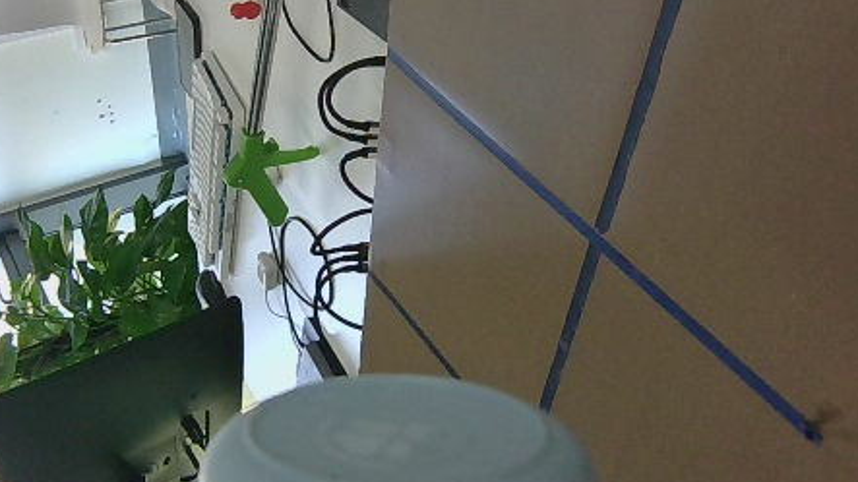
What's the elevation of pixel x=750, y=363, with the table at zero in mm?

Its height is 0 mm.

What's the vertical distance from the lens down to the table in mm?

It's 347 mm up.

